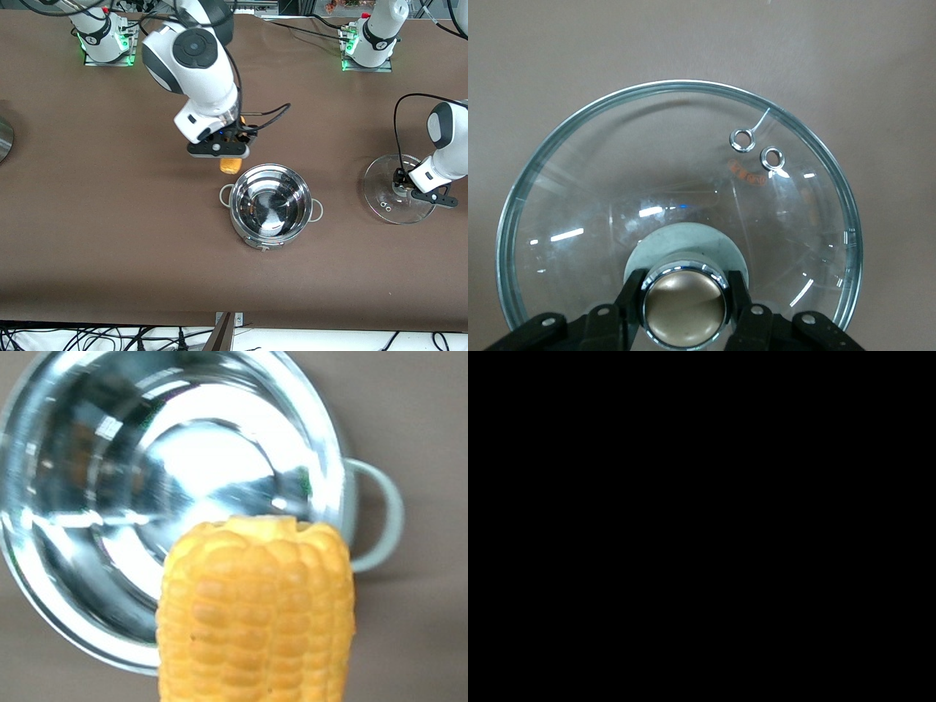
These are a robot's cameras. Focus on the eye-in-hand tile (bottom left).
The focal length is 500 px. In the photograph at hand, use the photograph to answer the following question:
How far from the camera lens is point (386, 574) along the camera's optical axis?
16.62 inches

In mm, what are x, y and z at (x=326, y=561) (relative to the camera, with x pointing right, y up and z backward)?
(20, -8, -103)

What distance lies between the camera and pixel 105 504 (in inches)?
16.86

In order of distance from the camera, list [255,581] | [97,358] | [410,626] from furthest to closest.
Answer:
1. [410,626]
2. [97,358]
3. [255,581]

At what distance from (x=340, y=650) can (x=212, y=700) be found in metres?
0.030

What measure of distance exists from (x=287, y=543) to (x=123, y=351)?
0.287 m

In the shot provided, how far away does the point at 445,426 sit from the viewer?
408 millimetres

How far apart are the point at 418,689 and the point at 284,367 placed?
0.295 m

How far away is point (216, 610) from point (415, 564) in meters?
0.356

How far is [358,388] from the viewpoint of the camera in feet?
1.406

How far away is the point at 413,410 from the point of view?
1.363 ft

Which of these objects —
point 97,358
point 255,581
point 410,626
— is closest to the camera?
point 255,581

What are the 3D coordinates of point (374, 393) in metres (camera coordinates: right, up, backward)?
(0.121, 0.113, -0.425)

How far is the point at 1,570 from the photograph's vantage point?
0.530 m

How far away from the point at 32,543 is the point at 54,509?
0.033m

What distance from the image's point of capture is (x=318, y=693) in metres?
0.105

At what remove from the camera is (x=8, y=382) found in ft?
1.714

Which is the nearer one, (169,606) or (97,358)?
(169,606)

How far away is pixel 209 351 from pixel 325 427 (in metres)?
0.096

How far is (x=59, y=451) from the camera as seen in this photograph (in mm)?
386

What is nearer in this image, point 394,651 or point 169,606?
point 169,606

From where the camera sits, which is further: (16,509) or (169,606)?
(16,509)

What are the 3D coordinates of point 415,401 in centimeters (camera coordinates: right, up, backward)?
(15.3, 10.6, -41.5)
